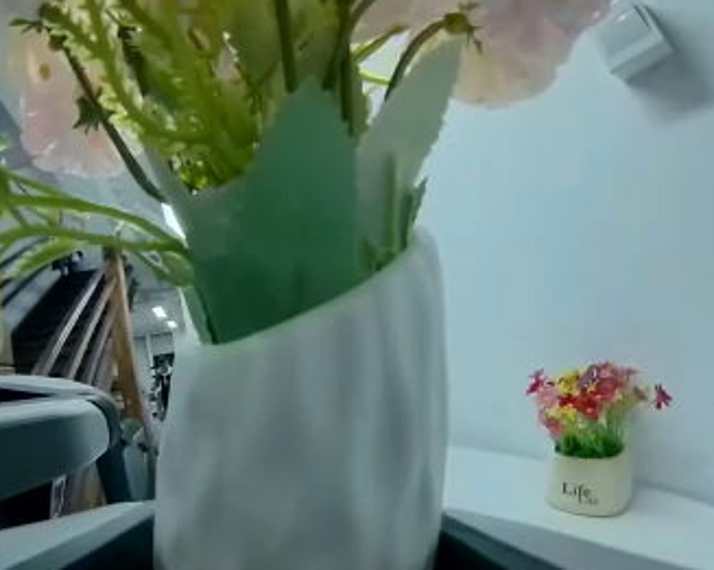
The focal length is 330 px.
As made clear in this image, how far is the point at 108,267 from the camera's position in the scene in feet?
8.274

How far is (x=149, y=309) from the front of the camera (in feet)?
10.546

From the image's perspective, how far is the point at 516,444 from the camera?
579 mm

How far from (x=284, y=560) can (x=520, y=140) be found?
67.1 centimetres

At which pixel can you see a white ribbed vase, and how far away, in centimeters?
(295, 501), 5.2 centimeters

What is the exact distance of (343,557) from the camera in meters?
0.053

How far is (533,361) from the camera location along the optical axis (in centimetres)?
55.9

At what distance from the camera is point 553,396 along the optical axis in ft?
1.293

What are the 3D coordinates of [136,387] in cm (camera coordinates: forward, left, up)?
(244.1, 197.3, -86.8)

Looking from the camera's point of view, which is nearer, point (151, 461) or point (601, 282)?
point (601, 282)

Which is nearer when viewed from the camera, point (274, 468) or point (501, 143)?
point (274, 468)

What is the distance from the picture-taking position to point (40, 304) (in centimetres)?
289.0

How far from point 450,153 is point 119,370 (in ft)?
9.965

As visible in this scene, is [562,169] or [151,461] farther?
[151,461]

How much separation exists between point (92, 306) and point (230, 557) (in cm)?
266.4

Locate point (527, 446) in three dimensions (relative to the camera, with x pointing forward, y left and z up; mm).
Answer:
(557, -334, -290)

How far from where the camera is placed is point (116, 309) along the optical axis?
98.38 inches
